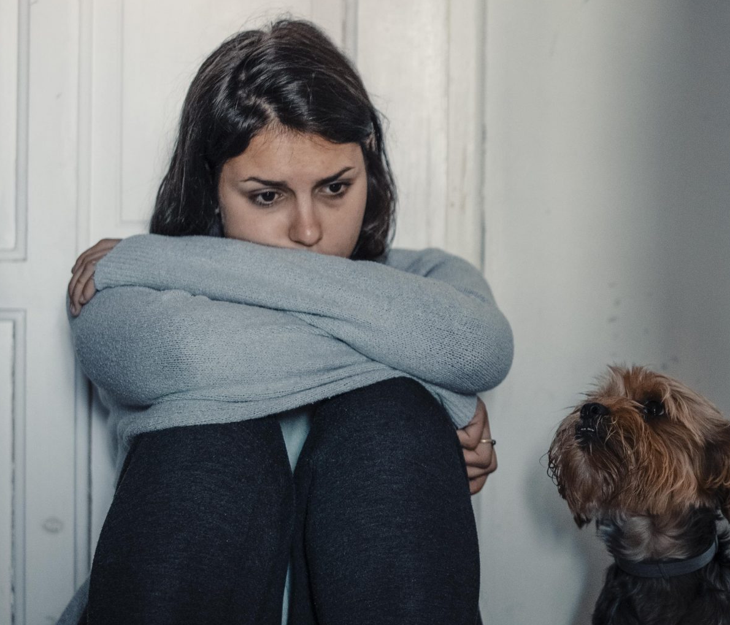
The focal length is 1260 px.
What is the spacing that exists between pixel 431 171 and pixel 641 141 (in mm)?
322

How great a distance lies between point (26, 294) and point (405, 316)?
739 mm

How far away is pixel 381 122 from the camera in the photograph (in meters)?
1.73

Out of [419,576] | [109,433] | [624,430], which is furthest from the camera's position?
[109,433]

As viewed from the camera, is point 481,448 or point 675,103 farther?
point 675,103

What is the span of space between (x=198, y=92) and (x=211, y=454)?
0.52 metres

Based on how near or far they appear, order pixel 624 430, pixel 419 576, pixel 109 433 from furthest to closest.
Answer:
pixel 109 433
pixel 624 430
pixel 419 576

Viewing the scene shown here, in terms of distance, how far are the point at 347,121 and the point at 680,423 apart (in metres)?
0.52

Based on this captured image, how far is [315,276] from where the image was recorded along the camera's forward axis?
4.37 feet

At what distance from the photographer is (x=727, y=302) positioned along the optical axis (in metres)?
1.88

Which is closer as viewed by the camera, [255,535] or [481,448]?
[255,535]

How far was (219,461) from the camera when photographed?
121 cm

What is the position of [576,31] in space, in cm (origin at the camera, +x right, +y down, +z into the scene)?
(31, -41, 187)

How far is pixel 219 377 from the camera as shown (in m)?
1.25

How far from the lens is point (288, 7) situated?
6.05 feet

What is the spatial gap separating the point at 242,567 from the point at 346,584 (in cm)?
10

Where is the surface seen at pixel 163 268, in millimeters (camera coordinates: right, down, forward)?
(-213, -46, 1366)

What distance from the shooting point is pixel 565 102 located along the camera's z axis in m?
1.86

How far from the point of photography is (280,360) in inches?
49.9

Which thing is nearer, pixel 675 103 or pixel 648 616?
pixel 648 616

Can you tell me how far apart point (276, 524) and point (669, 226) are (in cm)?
91

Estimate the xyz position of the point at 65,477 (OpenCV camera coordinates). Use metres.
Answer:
(-0.43, 0.24, 1.84)

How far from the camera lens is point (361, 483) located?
1.22 meters
